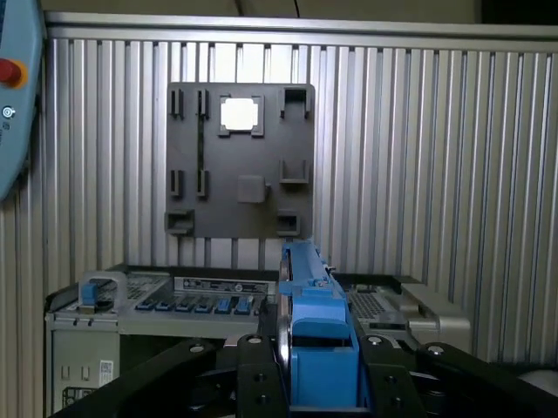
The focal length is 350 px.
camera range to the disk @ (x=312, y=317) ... 11.8 centimeters.
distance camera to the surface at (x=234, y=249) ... 49.4 centimeters.
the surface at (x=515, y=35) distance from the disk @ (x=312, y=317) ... 56.4 centimeters.
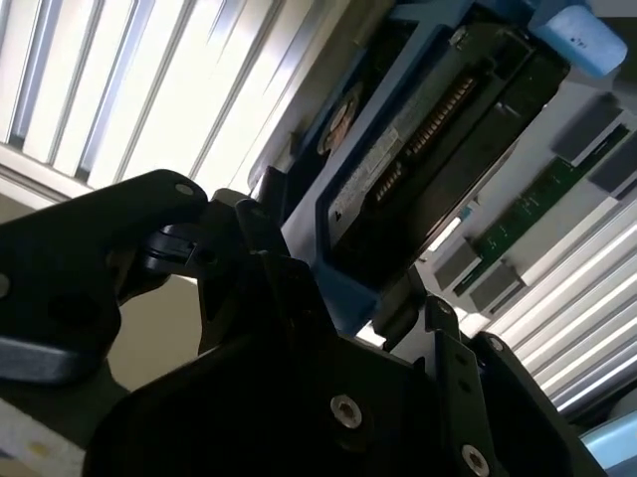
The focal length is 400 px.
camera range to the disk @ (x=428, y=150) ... 8.9 centimeters.
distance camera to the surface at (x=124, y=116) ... 23.5 centimeters.
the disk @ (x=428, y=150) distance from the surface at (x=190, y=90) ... 18.1 centimeters.
